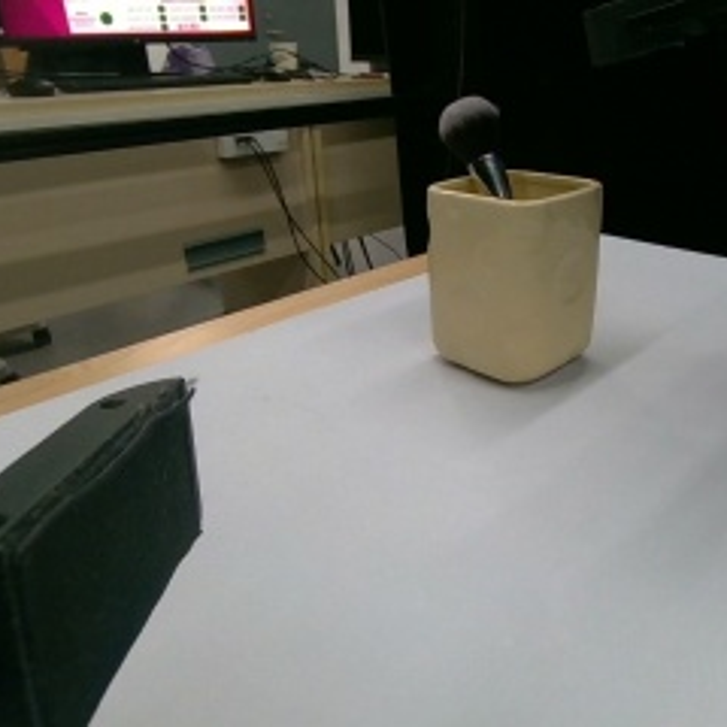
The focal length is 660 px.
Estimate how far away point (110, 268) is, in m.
1.428
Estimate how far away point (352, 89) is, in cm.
148.2
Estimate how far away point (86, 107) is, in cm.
126.8
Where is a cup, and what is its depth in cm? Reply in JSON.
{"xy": [513, 252], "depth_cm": 35.0}
